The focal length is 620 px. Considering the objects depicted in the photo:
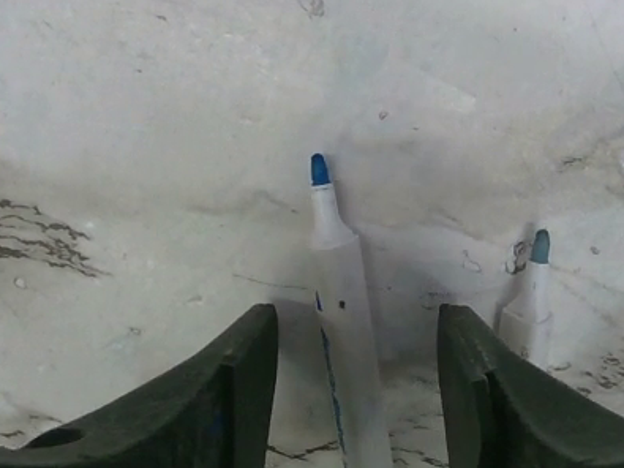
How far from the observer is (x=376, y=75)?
0.14 meters

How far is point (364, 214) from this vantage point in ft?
0.48

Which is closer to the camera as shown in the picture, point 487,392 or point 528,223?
point 487,392

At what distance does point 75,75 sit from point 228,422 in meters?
0.09

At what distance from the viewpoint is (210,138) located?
147 millimetres

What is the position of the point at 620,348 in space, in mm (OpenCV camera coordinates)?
(78, 29, 149)

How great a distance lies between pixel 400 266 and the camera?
0.15 metres

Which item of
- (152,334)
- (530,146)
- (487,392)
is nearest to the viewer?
(487,392)

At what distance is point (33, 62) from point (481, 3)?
100mm

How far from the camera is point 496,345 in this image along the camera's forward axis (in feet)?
0.36

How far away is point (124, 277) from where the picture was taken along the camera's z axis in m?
0.16

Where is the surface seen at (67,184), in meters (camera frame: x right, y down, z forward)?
(-0.057, -0.012, 0.153)

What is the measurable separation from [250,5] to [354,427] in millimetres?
103

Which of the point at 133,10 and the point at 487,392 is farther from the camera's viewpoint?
the point at 133,10

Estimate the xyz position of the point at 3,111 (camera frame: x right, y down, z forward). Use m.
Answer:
(-0.070, -0.028, 0.150)

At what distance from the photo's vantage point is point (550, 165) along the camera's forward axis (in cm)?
14.0

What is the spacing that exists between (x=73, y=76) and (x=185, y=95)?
0.083ft

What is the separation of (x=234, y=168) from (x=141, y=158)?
0.02 m

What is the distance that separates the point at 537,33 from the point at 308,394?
4.04 inches

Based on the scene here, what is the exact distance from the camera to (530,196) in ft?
0.47

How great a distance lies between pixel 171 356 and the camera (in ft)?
0.53

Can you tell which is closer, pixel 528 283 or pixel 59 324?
pixel 528 283

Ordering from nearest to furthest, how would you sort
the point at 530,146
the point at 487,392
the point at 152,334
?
the point at 487,392 < the point at 530,146 < the point at 152,334
